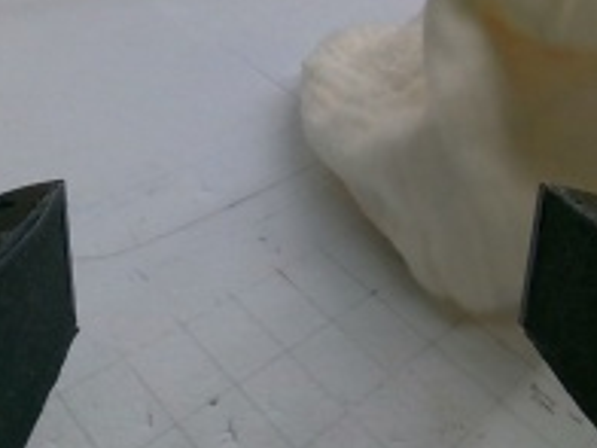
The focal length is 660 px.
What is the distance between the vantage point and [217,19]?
0.342m

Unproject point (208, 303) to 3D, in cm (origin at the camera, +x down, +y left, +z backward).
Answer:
(2.4, 2.7, -19.8)

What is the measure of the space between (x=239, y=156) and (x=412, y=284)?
0.082m

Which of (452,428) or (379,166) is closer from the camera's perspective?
(452,428)

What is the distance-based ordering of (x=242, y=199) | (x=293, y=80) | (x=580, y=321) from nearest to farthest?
(x=580, y=321)
(x=242, y=199)
(x=293, y=80)

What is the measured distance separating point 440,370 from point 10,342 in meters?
0.148

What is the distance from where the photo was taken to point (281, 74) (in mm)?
312

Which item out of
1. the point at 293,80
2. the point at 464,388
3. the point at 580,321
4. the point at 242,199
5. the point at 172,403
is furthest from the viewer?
the point at 293,80

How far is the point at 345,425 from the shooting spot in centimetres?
17.8

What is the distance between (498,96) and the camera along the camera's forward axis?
0.632ft

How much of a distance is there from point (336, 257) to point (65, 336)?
0.139 meters

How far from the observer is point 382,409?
18.5cm

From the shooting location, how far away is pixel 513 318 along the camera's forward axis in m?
0.223

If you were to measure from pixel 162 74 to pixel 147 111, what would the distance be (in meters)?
0.031

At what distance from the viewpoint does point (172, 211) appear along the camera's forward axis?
224mm

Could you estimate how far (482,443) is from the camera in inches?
7.28

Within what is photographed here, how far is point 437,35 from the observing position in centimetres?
19.4

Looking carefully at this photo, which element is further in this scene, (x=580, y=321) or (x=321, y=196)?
(x=321, y=196)

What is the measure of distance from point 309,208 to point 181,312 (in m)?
0.069

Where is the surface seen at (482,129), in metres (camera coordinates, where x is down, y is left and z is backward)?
(-0.027, -0.051, -0.191)

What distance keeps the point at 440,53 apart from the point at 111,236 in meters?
0.115

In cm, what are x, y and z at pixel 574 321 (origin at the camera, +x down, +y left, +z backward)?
(1.3, -3.7, -9.5)

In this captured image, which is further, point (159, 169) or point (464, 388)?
point (159, 169)
